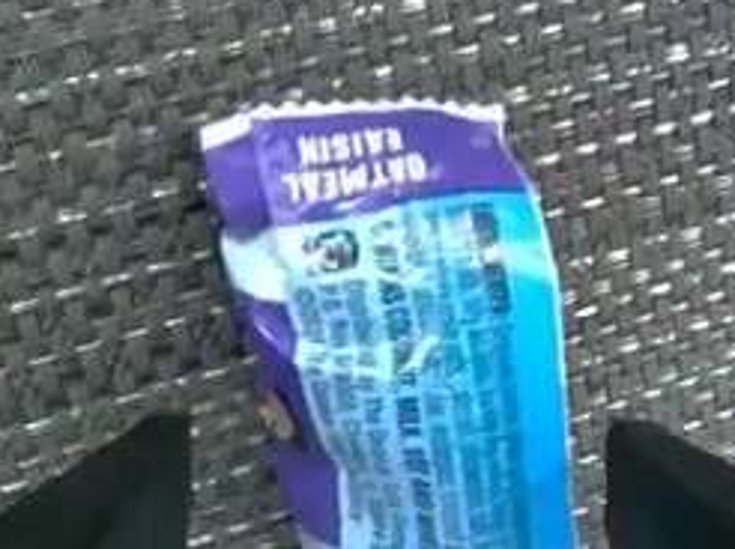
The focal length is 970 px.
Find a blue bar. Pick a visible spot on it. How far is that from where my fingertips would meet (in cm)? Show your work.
Where the fingertips would meet: at (399, 459), depth ≈ 11.0 cm
Blue bar: at (428, 431), depth ≈ 9.3 cm
Forward = object depth - fingertip depth = 9.3 - 11.0 = -1.7 cm
Right of the fingertips ≈ 0.1 cm
Down from the fingertips ≈ -0.5 cm
Straight-line distance = √(forward² + right² + down²) = √((-1.7)² + 0.1² + (-0.5)²) = 1.8 cm
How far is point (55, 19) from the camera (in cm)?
8.9
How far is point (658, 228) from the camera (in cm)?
11.2
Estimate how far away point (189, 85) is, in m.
0.09
